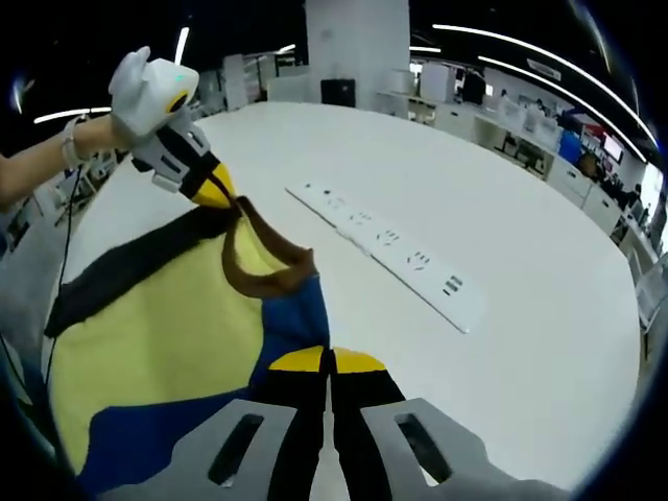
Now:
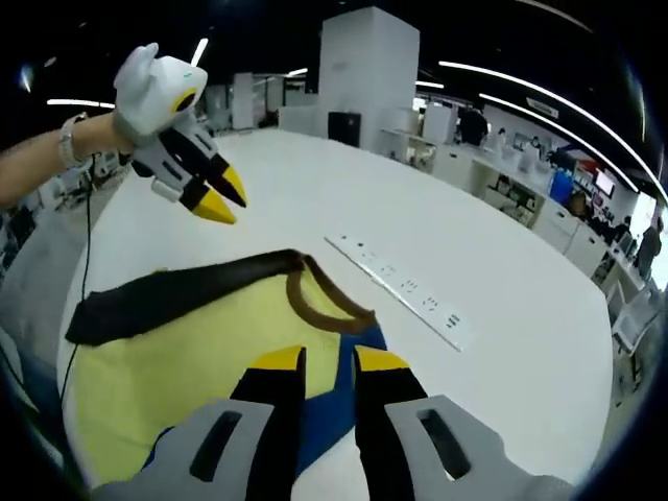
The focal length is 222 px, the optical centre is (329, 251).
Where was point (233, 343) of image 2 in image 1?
[160, 319]
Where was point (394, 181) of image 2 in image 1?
[382, 130]
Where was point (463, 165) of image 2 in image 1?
[466, 122]
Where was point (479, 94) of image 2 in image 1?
[478, 57]
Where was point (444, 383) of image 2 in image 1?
[434, 384]
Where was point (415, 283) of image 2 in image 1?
[398, 234]
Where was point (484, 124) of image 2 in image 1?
[485, 87]
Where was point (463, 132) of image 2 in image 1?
[464, 94]
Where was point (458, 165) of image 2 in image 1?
[461, 123]
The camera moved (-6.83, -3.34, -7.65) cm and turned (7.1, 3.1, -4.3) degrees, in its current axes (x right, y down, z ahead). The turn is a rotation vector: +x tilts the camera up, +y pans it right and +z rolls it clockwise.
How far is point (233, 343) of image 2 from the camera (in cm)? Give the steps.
In image 1: (160, 319)
Lens distortion: too large to triangulate
Depth by eye ~ 22.0 cm
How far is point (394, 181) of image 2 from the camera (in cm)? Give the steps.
In image 1: (382, 130)
Lens distortion: too large to triangulate
Depth by eye ~ 67.3 cm
